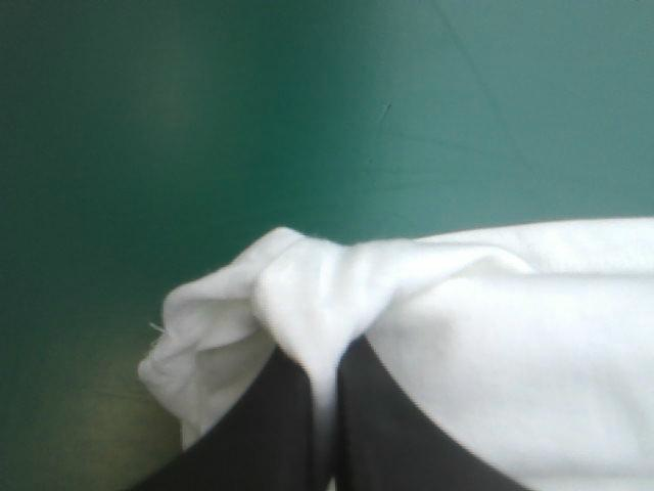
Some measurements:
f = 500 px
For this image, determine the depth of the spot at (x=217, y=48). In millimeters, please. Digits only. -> 183
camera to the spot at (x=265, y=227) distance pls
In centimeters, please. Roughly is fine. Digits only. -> 16
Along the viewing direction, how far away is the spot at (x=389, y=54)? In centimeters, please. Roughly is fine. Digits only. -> 18
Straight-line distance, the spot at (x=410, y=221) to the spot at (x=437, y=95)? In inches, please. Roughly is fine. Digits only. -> 2
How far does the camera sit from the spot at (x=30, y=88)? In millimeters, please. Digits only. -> 183
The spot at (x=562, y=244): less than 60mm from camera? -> no
